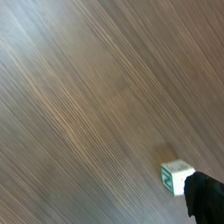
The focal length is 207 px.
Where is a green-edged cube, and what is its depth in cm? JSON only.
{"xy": [176, 175], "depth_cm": 24.4}
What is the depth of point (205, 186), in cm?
8.3
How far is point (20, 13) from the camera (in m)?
0.224
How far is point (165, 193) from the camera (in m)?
0.278
